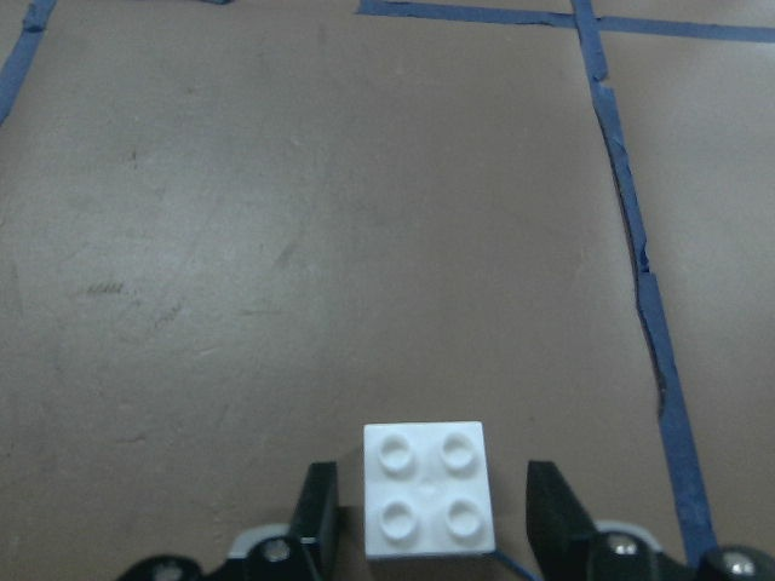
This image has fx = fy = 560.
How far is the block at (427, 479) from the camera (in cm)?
13.3
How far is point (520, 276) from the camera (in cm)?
19.3
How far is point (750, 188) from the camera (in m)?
0.219
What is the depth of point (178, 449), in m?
0.159
